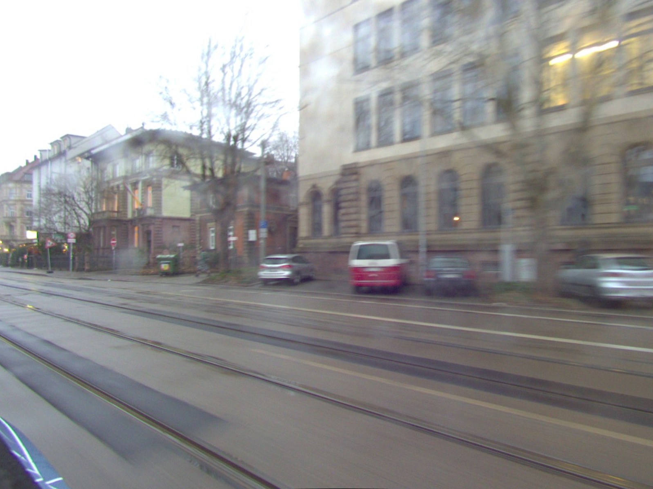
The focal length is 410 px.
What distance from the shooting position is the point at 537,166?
1190cm

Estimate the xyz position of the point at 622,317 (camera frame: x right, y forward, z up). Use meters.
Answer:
(7.49, 9.98, -1.79)

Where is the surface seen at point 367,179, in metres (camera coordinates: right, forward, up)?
(2.38, 23.15, 3.65)

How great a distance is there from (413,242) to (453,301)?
8.48 meters

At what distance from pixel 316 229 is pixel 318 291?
11572mm

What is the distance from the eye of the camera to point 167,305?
12067 millimetres

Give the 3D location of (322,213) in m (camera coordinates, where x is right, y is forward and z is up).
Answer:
(-0.26, 26.40, 1.98)

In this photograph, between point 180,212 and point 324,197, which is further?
point 180,212

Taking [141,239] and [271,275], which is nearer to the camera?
[271,275]

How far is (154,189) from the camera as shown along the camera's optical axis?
40.5 metres

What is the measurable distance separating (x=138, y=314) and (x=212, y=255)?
20468 mm

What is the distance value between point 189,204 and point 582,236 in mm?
37269

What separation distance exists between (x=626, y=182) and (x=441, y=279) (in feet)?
28.5

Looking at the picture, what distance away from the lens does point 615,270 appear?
10.3 m

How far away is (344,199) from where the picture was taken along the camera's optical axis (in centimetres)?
2398

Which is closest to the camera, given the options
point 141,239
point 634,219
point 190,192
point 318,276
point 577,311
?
point 577,311

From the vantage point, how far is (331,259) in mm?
25627

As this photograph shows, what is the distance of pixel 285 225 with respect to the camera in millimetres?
34619

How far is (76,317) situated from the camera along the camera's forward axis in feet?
32.6

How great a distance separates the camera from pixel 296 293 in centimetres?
1647

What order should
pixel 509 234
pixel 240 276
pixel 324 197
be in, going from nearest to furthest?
pixel 509 234 < pixel 240 276 < pixel 324 197

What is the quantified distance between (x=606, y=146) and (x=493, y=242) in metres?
5.69

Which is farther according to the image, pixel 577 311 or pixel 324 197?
pixel 324 197
